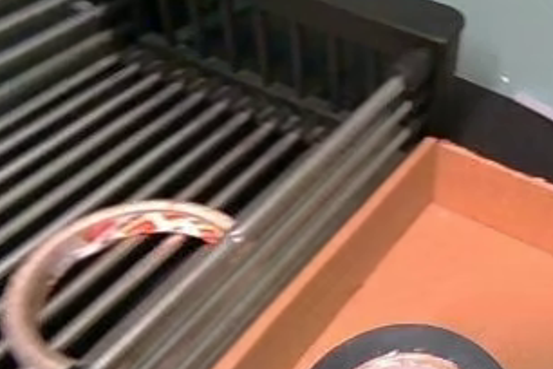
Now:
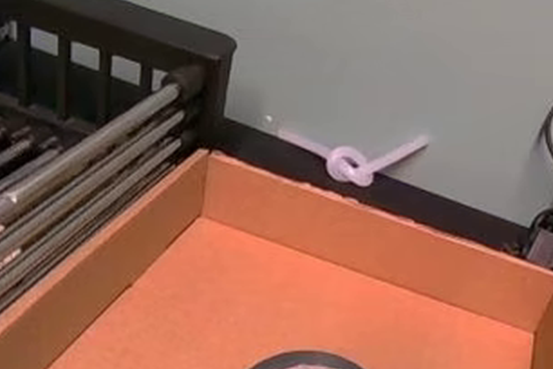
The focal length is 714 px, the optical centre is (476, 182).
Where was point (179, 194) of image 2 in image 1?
[408, 189]
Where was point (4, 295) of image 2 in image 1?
[237, 320]
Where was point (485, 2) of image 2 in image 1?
out of view
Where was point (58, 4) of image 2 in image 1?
out of view
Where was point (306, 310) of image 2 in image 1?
[537, 321]
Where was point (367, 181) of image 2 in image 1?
out of view
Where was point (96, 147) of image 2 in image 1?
[319, 163]
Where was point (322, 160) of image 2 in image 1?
out of view
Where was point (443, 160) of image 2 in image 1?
out of view
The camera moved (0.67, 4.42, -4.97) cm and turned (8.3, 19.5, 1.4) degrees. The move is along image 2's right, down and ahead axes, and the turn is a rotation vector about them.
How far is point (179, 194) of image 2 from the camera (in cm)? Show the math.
Same point in image 1: (408, 189)
Lens distortion: small
Without the rotation = (408, 189) rotated by (-8.3, -19.5, -1.4) degrees = (142, 305)
Parallax in y = 305 - 194 = 111 px
Pixels from centre = 305 - 182 = 123 px
Depth = (focal length * move down - pixels from centre * move ahead) / parallax = (714 * 4.42 - 123 * (-4.97)) / 111 = (3155.88 - (-611.31)) / 111 = 3767.19 / 111 = 33.9 cm
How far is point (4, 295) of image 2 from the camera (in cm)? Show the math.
Same point in image 1: (237, 320)
Lens distortion: too large to triangulate
Depth by eye: about 24.7 cm
